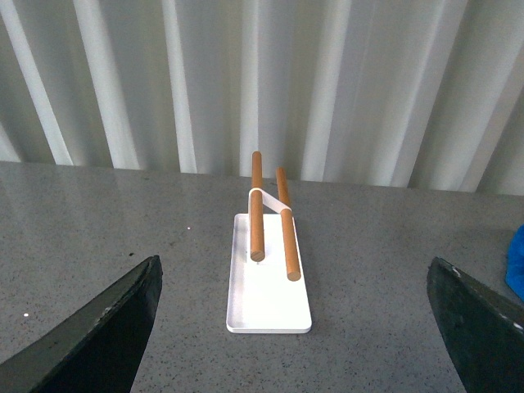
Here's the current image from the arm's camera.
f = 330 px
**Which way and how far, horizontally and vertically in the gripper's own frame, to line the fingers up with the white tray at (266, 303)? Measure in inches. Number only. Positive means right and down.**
[-0.1, 10.5]

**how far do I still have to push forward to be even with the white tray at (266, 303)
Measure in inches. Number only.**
9.2

